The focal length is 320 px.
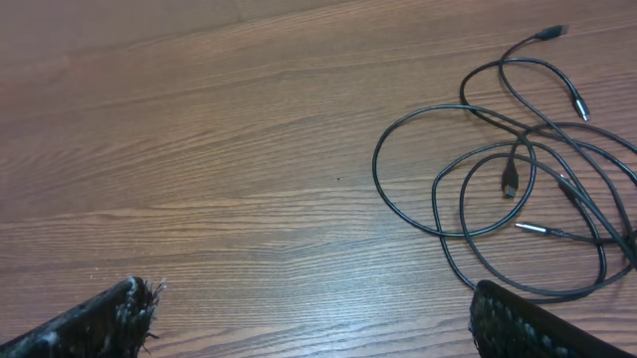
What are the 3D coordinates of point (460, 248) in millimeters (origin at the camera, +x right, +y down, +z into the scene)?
(161, 79, 358)

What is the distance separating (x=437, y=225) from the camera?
0.37 meters

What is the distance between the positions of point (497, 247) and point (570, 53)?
1.057 feet

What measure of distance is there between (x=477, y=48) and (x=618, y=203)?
280mm

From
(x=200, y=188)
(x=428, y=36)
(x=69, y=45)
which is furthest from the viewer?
(x=69, y=45)

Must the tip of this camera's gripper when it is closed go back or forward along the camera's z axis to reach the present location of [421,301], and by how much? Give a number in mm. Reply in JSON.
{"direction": "forward", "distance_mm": 244}

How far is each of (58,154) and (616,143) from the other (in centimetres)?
80.7

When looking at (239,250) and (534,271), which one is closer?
(534,271)

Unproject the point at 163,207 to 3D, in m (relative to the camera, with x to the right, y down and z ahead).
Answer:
(-0.212, 0.042, 0.450)

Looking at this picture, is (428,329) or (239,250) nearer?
(428,329)

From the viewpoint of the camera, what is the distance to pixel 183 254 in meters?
0.41

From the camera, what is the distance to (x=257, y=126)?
0.49 m

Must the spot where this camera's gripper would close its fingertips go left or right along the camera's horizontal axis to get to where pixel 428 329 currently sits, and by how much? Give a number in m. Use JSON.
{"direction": "right", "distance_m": 0.115}

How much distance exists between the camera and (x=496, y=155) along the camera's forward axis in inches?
15.80

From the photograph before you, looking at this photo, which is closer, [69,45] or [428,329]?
[428,329]

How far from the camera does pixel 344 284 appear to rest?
0.36 meters

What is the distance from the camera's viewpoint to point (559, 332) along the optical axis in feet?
0.21

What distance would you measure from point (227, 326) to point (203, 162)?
0.759 feet

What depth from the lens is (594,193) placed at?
1.183 feet

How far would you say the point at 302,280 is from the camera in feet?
1.22

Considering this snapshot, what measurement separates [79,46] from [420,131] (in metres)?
0.70

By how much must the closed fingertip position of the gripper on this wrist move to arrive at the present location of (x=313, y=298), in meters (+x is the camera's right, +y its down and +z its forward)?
(-0.003, 0.100, 0.264)

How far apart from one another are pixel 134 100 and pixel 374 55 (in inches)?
16.59

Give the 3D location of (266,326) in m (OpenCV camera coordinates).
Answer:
(-0.054, 0.164, 0.354)

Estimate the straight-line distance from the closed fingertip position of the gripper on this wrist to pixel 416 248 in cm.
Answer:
29.8

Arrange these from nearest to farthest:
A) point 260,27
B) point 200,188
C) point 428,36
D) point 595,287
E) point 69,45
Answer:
point 595,287 < point 200,188 < point 428,36 < point 260,27 < point 69,45

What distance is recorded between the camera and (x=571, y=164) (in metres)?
0.38
